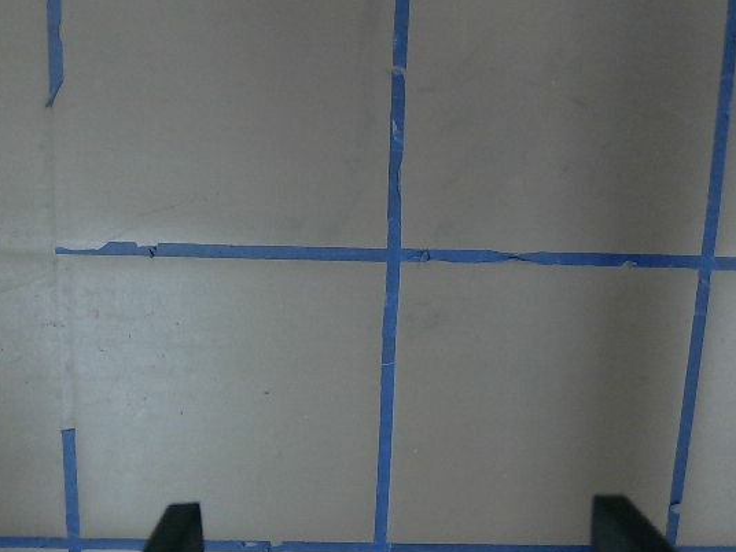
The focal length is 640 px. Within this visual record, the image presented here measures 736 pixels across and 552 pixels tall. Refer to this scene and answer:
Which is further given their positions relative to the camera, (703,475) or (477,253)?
(703,475)

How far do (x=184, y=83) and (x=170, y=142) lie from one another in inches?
1.68

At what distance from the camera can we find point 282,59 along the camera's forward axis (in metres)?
0.452

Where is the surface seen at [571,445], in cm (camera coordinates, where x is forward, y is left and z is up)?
(50.9, -16.1, -13.4)

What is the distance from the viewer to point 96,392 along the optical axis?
482mm

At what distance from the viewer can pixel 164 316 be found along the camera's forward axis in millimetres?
476

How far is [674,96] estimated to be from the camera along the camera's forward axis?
1.544 ft

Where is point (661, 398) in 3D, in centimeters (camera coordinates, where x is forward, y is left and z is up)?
(50.7, -22.9, -9.6)

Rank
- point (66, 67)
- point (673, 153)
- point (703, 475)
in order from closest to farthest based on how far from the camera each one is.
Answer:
1. point (66, 67)
2. point (673, 153)
3. point (703, 475)

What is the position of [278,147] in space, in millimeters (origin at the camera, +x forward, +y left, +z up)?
(461, 65, 93)

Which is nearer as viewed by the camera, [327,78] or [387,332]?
[327,78]

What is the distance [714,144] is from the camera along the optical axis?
47.8 cm

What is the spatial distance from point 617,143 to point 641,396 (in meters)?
0.196

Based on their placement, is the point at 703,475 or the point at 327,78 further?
the point at 703,475

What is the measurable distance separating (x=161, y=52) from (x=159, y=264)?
151mm

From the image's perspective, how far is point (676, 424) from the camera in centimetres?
51.1

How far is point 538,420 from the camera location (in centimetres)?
50.4

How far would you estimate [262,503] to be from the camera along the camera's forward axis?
503 mm

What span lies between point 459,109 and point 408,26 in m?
0.068

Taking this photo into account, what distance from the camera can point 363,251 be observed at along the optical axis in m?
0.476

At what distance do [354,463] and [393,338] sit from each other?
10.5 centimetres

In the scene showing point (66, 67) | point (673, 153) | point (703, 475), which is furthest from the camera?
point (703, 475)

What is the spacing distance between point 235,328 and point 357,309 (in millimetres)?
94
